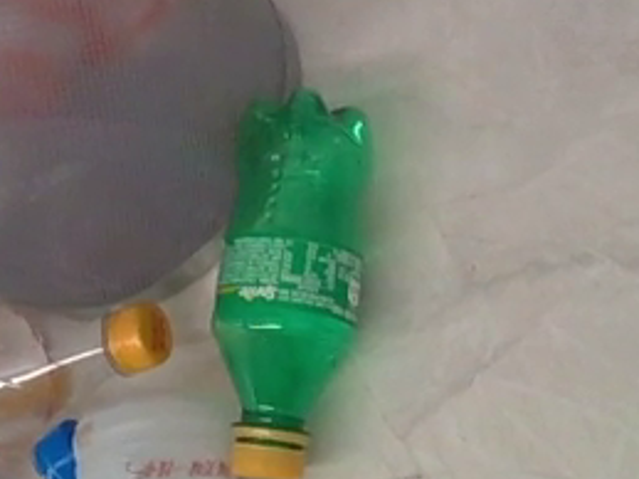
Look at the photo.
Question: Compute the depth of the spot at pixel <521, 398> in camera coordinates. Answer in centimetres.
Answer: It's about 39 centimeters away.

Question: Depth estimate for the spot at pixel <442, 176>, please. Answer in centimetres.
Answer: I'd estimate 44 centimeters.

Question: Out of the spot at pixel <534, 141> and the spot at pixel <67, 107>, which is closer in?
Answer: The closer one is the spot at pixel <67, 107>.

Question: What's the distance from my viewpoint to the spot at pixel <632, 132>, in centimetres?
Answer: The camera is 41 centimeters from the spot at pixel <632, 132>.

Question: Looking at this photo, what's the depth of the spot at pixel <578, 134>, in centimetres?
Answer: That's 42 centimeters.

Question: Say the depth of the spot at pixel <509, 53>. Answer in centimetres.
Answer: The spot at pixel <509, 53> sits about 45 centimeters away.

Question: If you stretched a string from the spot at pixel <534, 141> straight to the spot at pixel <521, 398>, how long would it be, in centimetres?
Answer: About 11 centimeters apart.

